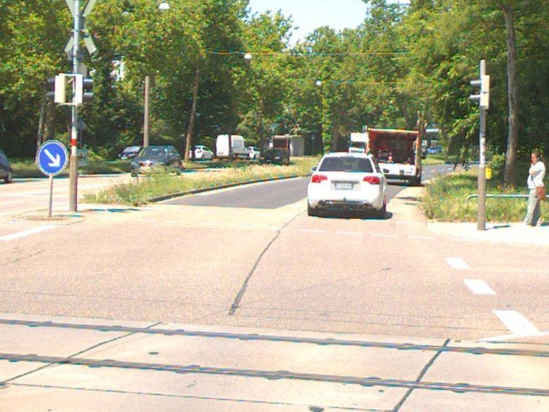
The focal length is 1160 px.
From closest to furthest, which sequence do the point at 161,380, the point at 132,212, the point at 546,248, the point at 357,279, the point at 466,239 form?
the point at 161,380 → the point at 357,279 → the point at 546,248 → the point at 466,239 → the point at 132,212

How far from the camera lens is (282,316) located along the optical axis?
1056 cm

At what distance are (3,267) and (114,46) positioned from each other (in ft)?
179

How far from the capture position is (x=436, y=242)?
20.1 meters

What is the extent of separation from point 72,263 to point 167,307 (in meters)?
3.99

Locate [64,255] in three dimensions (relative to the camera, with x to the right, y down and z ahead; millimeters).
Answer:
(-2801, 620, 15758)

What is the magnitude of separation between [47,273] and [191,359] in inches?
212

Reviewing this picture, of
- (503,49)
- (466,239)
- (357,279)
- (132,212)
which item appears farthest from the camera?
(503,49)

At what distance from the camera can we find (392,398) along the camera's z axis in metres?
7.30

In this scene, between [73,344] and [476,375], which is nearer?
[476,375]

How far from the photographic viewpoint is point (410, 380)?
7834 mm

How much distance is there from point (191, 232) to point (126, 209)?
6.43m

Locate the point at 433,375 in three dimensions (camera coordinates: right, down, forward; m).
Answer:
(1.10, 1.11, 8.01)

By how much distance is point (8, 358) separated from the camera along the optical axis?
8.56 m

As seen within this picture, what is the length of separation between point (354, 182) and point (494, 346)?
16054mm

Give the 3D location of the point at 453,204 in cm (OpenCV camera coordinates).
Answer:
(411, -3, 2653)

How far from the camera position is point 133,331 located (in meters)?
9.73

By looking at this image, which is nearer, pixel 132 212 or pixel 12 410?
pixel 12 410

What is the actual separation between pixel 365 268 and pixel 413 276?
918 mm

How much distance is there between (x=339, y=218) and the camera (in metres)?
25.5

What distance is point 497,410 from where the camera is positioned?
6.96 metres

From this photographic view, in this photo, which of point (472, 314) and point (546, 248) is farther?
point (546, 248)

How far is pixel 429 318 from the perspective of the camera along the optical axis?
34.6 ft
